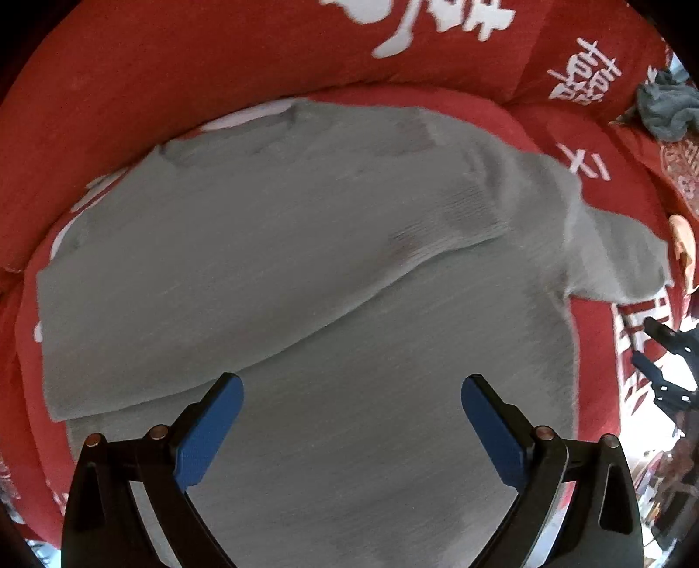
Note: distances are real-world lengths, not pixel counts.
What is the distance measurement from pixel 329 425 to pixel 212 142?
25.9 centimetres

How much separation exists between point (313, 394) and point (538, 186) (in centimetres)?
27.2

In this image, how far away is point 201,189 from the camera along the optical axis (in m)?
0.178

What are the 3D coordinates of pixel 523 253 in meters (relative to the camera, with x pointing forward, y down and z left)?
(0.183, -0.034, -0.140)

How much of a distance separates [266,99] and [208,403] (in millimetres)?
290

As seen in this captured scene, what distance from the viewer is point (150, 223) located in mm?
168

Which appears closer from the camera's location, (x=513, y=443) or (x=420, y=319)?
(x=513, y=443)

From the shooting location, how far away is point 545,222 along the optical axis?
0.193 metres

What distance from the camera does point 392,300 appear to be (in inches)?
6.49

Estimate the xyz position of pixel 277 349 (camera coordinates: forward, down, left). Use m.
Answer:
(0.152, 0.032, 0.042)

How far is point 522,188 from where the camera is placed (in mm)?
203

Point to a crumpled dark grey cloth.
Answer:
(666, 109)

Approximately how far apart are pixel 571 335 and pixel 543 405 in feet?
0.199

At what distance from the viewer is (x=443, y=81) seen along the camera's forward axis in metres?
0.244

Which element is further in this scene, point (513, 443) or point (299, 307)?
point (299, 307)

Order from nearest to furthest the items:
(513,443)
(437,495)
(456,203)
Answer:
(513,443)
(437,495)
(456,203)

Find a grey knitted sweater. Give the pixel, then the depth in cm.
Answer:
(332,280), 16.5 cm

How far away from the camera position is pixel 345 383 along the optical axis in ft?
0.491

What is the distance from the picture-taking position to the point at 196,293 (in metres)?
0.157
